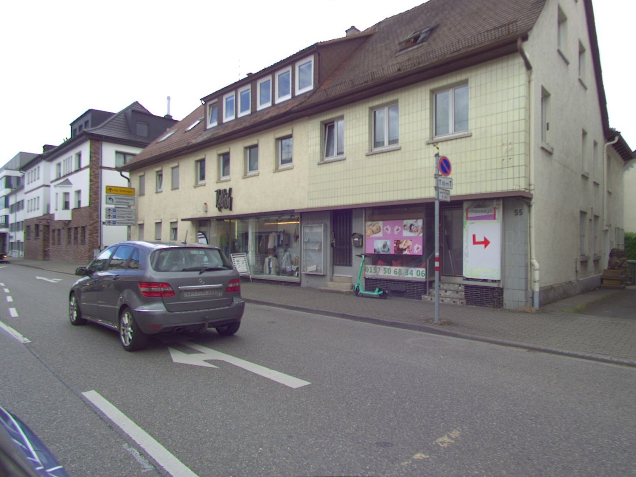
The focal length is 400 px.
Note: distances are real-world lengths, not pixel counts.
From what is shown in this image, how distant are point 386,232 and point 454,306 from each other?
109 inches

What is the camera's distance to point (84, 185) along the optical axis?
30754 mm

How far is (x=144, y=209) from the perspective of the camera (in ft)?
76.0

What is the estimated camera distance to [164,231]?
21.1 m

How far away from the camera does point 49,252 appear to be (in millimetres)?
40342

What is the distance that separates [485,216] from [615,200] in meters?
12.7

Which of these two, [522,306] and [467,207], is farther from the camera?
[467,207]

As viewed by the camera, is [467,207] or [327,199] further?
[327,199]

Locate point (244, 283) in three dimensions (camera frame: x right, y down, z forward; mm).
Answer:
(-1043, 621, 5711)

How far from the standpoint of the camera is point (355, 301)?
34.7 ft

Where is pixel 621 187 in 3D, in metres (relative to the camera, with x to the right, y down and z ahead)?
(15.12, -2.49, 19.02)

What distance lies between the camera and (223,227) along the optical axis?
18.3 m

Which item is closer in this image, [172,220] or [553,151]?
[553,151]

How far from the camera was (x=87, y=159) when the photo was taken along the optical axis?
30.3 metres

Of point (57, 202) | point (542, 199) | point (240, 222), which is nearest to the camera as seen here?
point (542, 199)

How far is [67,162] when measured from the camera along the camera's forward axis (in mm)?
34182

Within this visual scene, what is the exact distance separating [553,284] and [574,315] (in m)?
2.11

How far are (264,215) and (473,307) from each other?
25.6 feet

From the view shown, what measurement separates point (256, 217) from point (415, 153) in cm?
673

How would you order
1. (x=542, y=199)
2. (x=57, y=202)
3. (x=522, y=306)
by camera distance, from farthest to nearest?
(x=57, y=202) > (x=542, y=199) > (x=522, y=306)

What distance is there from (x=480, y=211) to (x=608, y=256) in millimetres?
11374

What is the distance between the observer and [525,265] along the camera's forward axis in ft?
27.8

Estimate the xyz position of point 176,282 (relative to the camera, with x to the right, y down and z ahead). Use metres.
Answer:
(-1.78, 0.54, 5.08)
